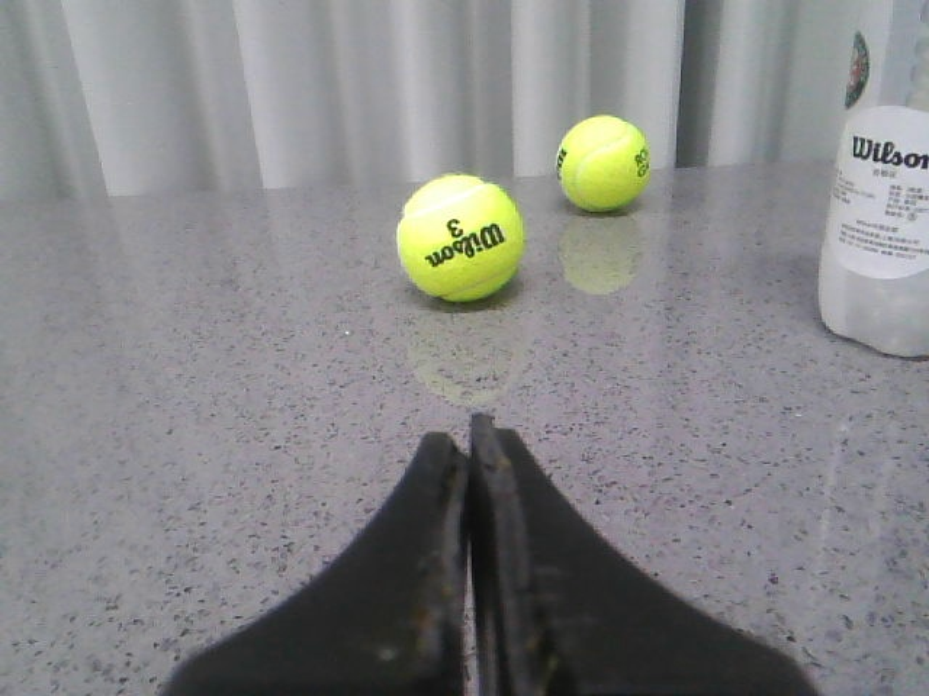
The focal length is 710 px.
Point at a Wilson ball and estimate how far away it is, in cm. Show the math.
Pixel: (460, 237)
Opposite edges: (460, 174), (460, 302)
Apparent span = 302 - 174 = 128 px
Actual span ≈ 6.6 cm
Depth = focal length * actual span / apparent span = 710 * 6.6 / 128 = 36.6 cm
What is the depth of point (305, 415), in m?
0.289
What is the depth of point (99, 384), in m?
0.323
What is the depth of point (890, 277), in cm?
29.5
